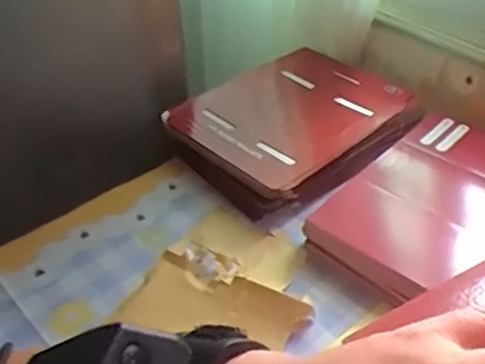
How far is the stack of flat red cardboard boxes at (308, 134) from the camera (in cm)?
78.2
